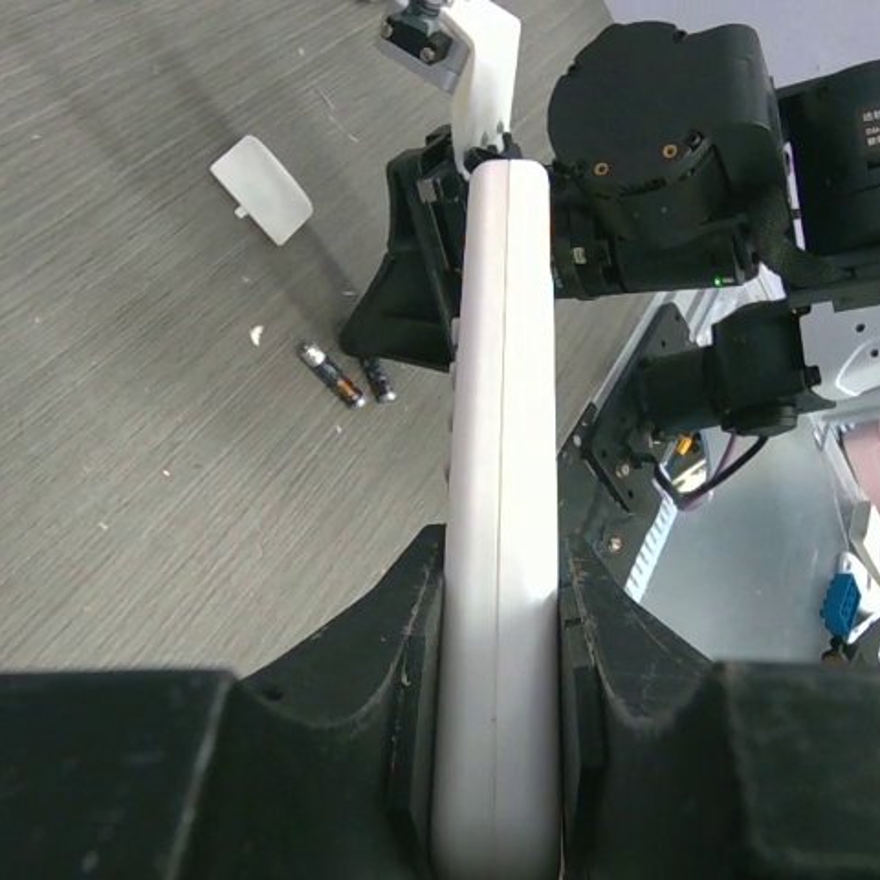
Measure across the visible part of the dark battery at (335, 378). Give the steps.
Actual size ≈ 4.5 cm
Edges: (302, 345), (362, 406)
Size in the image = sqrt((362 - 302)^2 + (406 - 345)^2) = 86 px
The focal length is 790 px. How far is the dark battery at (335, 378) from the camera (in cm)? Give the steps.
Distance = focal length * actual size / size in the image = 790 * 4.5 / 86 = 41.3 cm
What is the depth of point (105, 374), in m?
0.33
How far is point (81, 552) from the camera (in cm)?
31.1
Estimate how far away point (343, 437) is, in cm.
41.5
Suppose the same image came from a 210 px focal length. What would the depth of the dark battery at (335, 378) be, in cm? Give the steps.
Distance = focal length * actual size / size in the image = 210 * 4.5 / 86 = 11.0 cm
